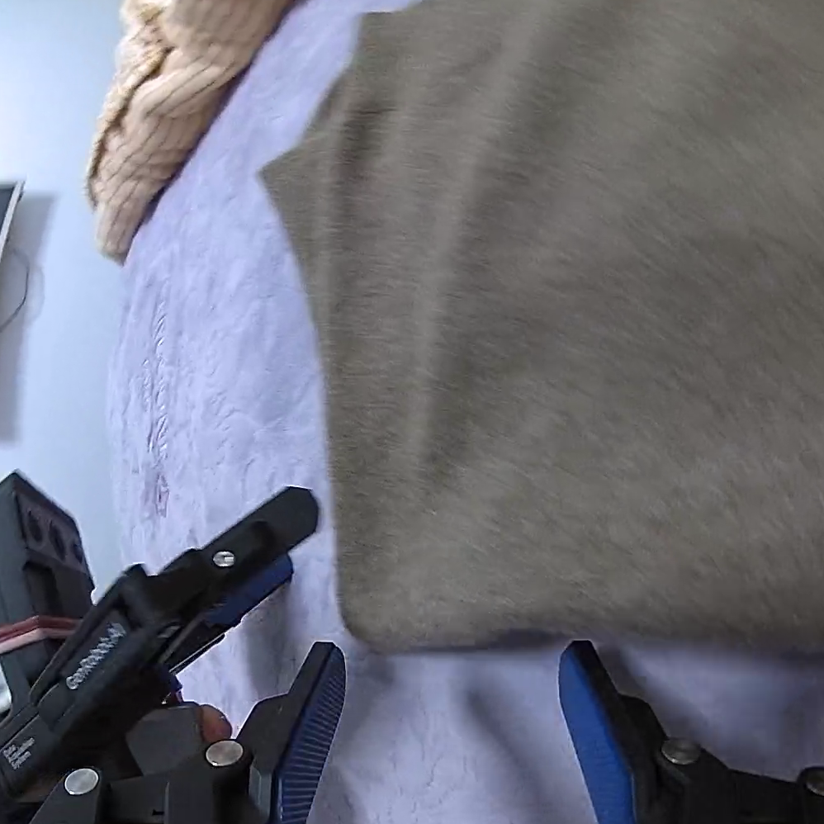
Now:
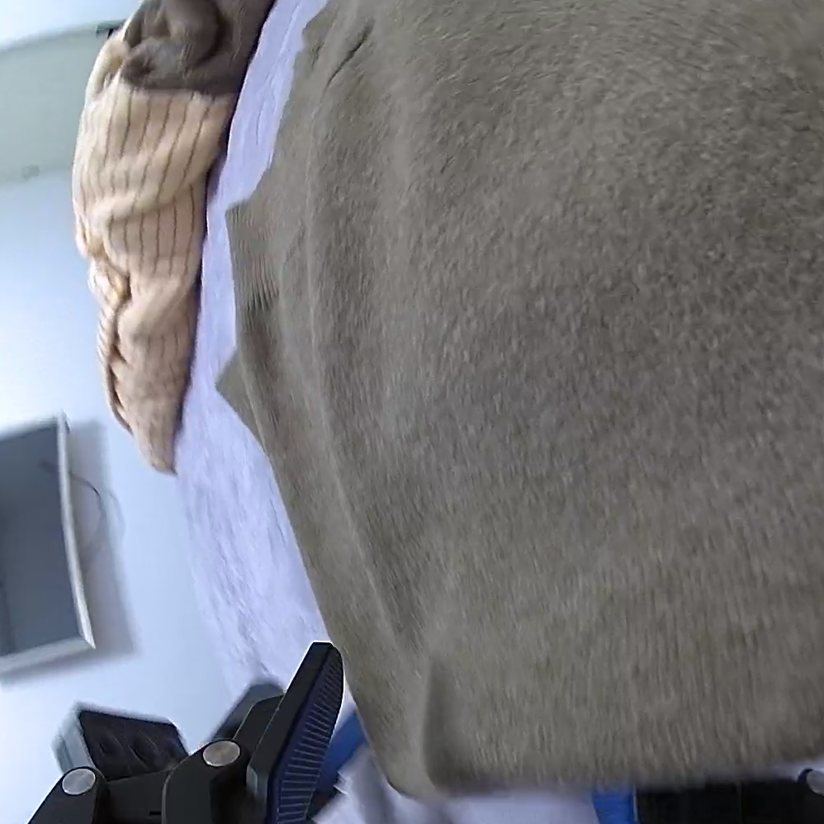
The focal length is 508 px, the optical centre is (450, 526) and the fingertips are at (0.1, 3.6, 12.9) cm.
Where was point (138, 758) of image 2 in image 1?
[53, 547]
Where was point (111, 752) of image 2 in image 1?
[37, 536]
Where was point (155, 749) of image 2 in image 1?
[65, 540]
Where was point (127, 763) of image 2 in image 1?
[48, 554]
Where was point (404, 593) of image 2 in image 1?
[460, 425]
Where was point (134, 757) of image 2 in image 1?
[52, 546]
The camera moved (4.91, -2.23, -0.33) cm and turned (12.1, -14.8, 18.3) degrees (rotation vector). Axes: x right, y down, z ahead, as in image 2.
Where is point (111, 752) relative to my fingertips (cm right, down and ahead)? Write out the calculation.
In image 1: (37, 536)
Lens distortion: too large to triangulate
Depth ≈ 17.2 cm
Right of the camera ≈ -15.1 cm
Down from the camera ≈ 10.1 cm
Offset = (right, down, depth) - fingertips = (-15.1, 10.1, 17.2) - (0.1, 3.6, 12.9) = (-15.2, 6.5, 4.3) cm
Would closing now pinch that exact spot? no
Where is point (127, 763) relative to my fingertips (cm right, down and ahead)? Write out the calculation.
In image 1: (48, 554)
Lens distortion: too large to triangulate
Depth ≈ 17.6 cm
Right of the camera ≈ -14.5 cm
Down from the camera ≈ 10.7 cm
Offset = (right, down, depth) - fingertips = (-14.5, 10.7, 17.6) - (0.1, 3.6, 12.9) = (-14.6, 7.1, 4.7) cm
Would closing now pinch that exact spot? no
